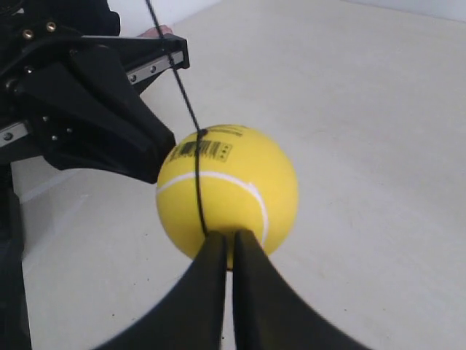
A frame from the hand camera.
- How big is the gap between the gripper tips and the tennis ball? Answer in centimetres.
- 2.1 cm
